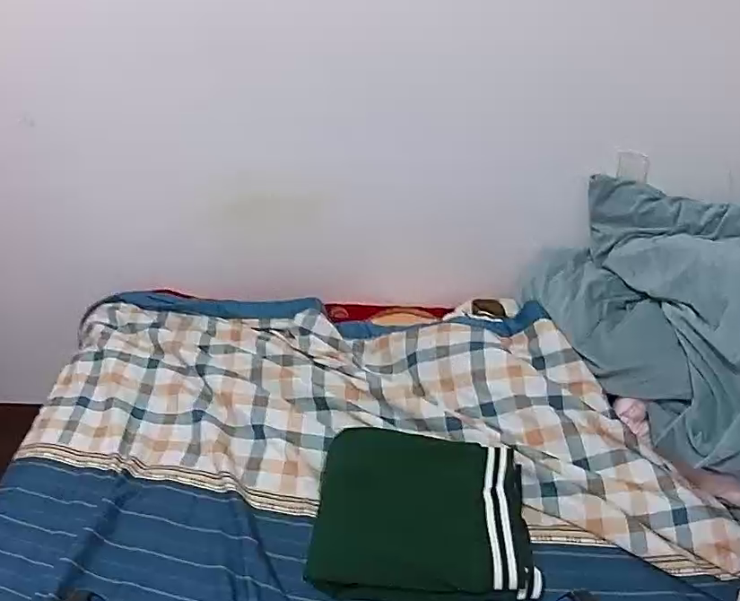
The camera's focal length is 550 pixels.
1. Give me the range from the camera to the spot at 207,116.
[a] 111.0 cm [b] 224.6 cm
[a]
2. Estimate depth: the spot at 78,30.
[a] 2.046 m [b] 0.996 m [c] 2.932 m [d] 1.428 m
[b]
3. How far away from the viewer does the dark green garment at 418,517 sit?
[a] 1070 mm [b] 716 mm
[b]
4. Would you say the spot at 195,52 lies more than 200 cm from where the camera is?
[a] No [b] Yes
[a]
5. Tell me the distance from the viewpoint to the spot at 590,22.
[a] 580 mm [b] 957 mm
[b]
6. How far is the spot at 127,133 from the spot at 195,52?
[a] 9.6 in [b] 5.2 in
[a]
